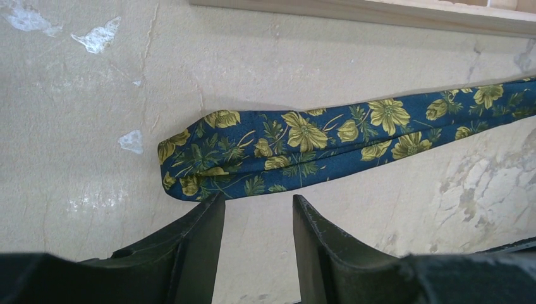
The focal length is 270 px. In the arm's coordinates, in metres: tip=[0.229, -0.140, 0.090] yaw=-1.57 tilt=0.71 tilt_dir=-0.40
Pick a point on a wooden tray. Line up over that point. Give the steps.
Wooden tray: at (497, 17)
Going straight down, the gripper lands at: (234, 170)
Gap right in the image: about 0.211 m
Gap up in the image: about 0.121 m
Image right, in the arm's axes = (cos(yaw), sin(yaw)) = (cos(-1.57), sin(-1.57)) = (0.001, -1.000)
Image up, in the arm's axes = (-sin(yaw), cos(yaw)) = (1.000, 0.001)
Move = gap right * image right + gap up * image up = 0.211 * (0.001, -1.000) + 0.121 * (1.000, 0.001) = (0.121, -0.211) m
Goal = tip + move = (0.229, -0.140) + (0.121, -0.211) = (0.350, -0.351) m
Distance to move = sqrt(0.121^2 + (-0.211)^2) = 0.243 m
Lined up before moving (within 0.02 m)? 0.243 >= 0.02, so no
